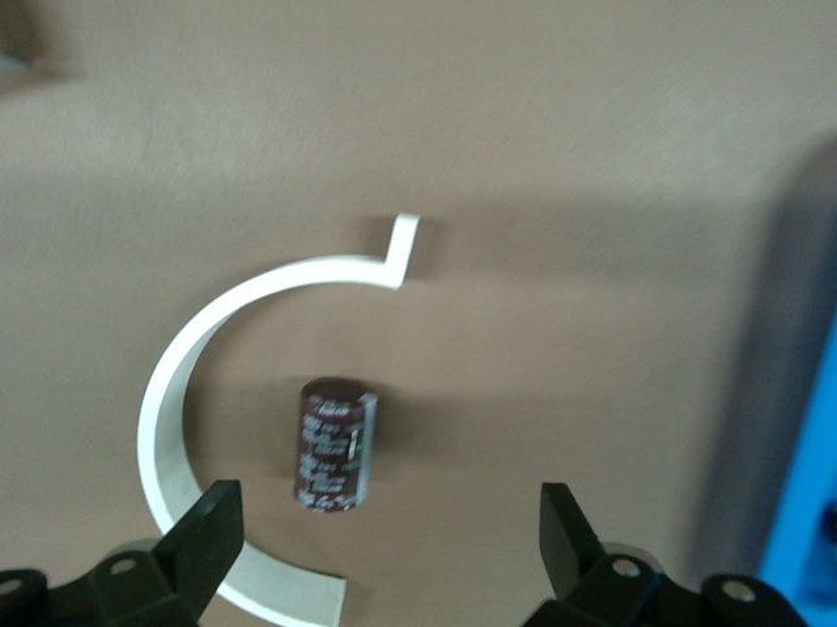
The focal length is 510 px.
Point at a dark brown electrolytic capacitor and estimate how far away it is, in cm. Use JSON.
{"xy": [334, 444], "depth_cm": 19.1}
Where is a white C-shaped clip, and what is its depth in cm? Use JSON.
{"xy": [177, 379], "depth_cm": 19.3}
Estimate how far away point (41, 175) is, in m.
0.192
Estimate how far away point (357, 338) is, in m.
0.210
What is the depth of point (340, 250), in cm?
20.0
